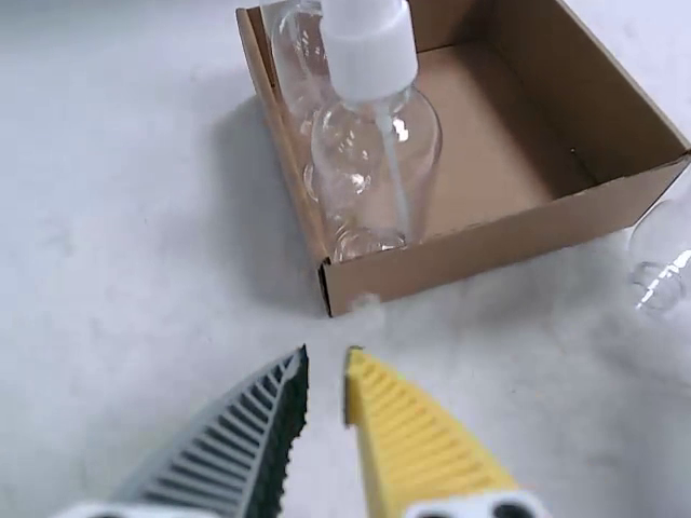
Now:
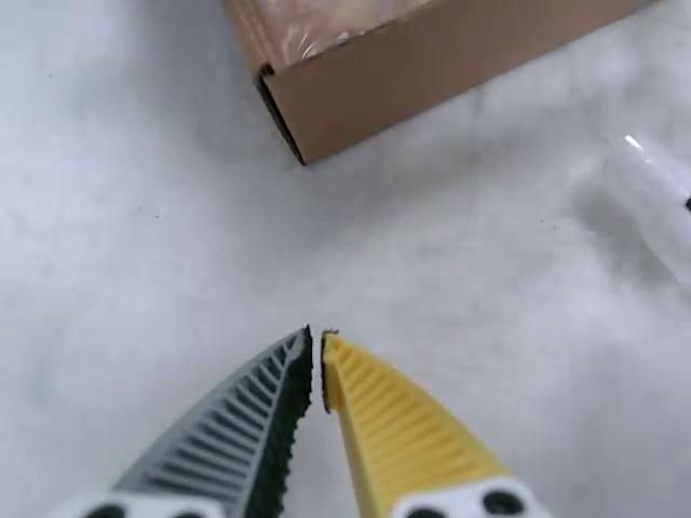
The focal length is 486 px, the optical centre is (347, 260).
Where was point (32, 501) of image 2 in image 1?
out of view
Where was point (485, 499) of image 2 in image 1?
on the gripper
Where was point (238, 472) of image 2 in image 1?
on the gripper
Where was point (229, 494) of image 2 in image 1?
on the gripper
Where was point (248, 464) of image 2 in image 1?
on the gripper
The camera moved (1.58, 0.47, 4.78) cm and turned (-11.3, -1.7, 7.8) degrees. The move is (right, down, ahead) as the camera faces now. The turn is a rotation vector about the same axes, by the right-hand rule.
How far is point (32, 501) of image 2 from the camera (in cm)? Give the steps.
Same point in image 1: out of view, so can't triangulate
Estimated depth: about 15.4 cm
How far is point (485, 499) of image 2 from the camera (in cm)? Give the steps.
Same point in image 1: it moves with the camera, so can't triangulate
Estimated depth: about 7.9 cm
